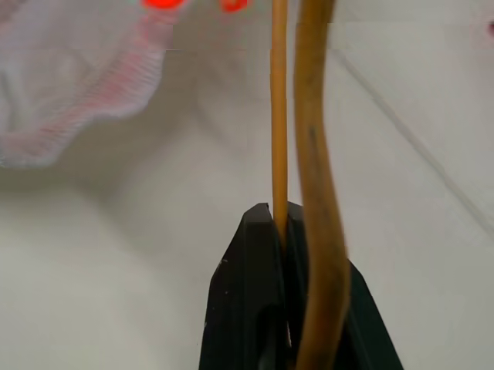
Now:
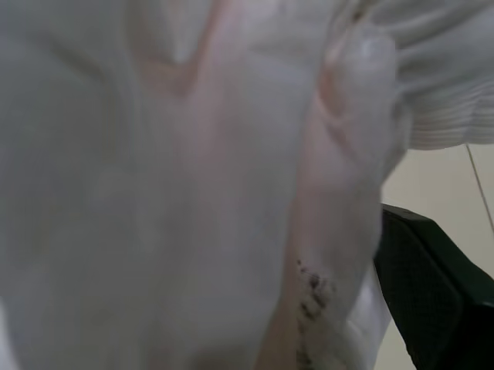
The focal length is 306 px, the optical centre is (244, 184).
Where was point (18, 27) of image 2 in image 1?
out of view
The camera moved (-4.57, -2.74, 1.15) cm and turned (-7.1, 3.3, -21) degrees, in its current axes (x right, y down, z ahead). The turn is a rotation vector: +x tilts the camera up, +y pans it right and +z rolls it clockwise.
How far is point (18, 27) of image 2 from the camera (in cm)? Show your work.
Same point in image 1: out of view, so can't triangulate
Depth ≈ 11.4 cm
